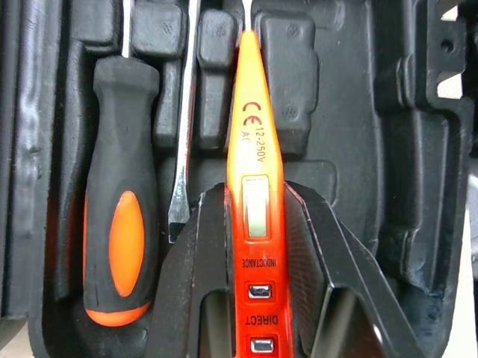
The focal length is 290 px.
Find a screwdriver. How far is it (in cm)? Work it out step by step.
Location: (120, 227)
Edge pixels: (120, 325), (121, 56)
Apparent size = √((121 − 120)² + (325 − 56)²) = 269 px
True size ≈ 9.3 cm
Depth = focal length × true size ÷ apparent size = 290 × 9.3 ÷ 269 = 10.0 cm
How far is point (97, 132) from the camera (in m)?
0.108
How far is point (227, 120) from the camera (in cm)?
10.9
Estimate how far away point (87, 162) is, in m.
0.105
